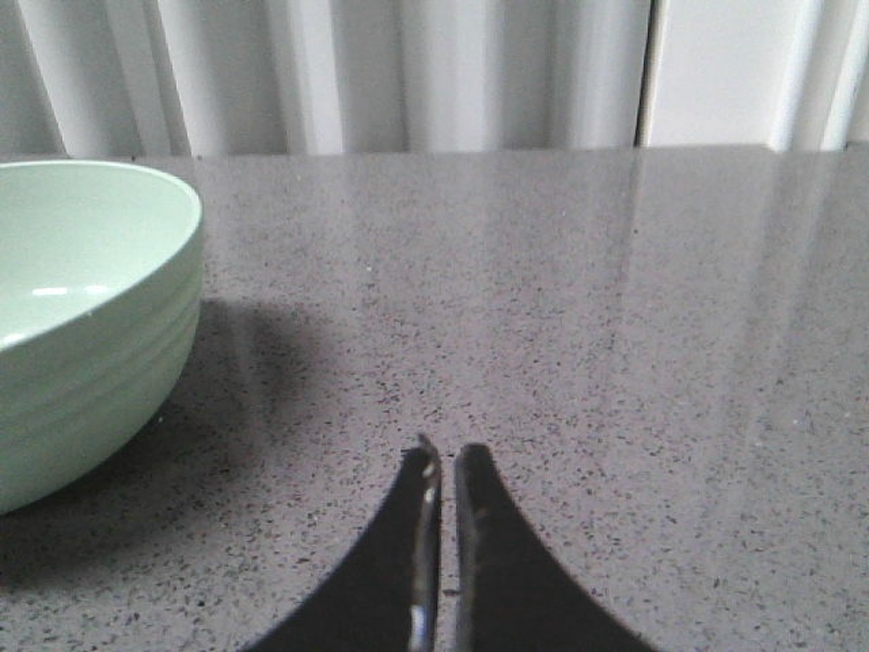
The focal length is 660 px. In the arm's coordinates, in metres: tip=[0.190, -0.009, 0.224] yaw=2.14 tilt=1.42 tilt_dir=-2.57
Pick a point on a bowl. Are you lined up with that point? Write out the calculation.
Bowl: pixel (101, 243)
Spot straight below the gripper: below the picture
Error right in the picture ≈ -0.169 m
Error up in the picture ≈ 0.226 m
Picture right, in the arm's axes = (cos(yaw), sin(yaw)) = (cos(2.14), sin(2.14)) = (-0.539, 0.842)
Picture up, in the arm's axes = (-sin(yaw), cos(yaw)) = (-0.842, -0.539)
Move = error right · picture right + error up · picture up = -0.169 · (-0.539, 0.842) + 0.226 · (-0.842, -0.539) = (-0.099, -0.264) m
Target = tip + move = (0.190, -0.009) + (-0.099, -0.264) = (0.091, -0.273) m
Length of the move = √((-0.099)² + (-0.264)²) = 0.282 m
Lined up (within 0.02 m)? 0.282 ≥ 0.02, so no
